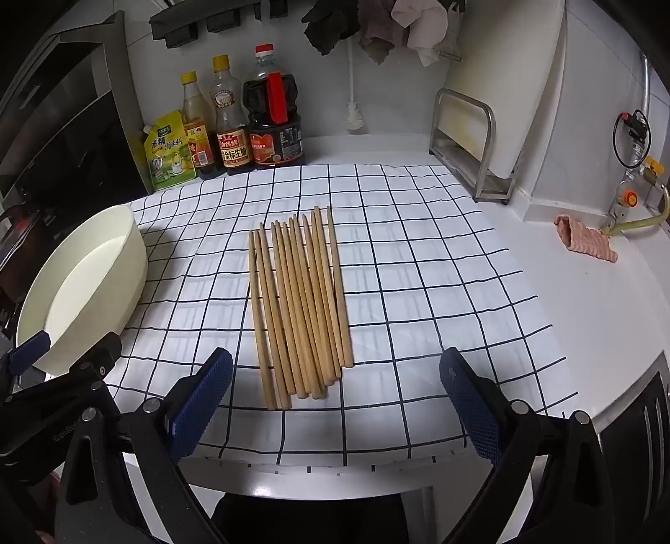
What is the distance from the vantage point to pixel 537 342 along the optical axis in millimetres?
197

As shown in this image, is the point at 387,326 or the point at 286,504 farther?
the point at 387,326

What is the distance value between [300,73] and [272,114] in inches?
5.00

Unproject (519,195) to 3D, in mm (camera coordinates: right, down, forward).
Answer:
(315, -155, 341)

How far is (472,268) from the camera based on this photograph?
27.3 centimetres

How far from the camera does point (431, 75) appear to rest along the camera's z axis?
15.04 inches

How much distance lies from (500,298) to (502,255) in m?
0.07

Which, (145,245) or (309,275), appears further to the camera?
(145,245)

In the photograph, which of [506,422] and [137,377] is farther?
[137,377]

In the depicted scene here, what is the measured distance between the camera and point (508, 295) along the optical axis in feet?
0.78

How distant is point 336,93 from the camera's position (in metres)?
0.42

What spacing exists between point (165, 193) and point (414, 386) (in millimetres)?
530

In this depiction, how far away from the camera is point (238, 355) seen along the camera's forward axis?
221 mm

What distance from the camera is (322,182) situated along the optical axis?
1.313 feet

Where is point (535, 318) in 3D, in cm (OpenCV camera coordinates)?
(20.9, 3.5, 21.1)

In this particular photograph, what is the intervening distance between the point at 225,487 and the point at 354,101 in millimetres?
619

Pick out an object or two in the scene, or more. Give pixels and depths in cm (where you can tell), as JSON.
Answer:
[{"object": "checked cloth", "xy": [418, 293], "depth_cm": 26.0}, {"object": "cutting board", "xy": [481, 137], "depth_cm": 31.7}, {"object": "pink rag", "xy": [586, 242]}]

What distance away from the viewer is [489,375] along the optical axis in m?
0.19
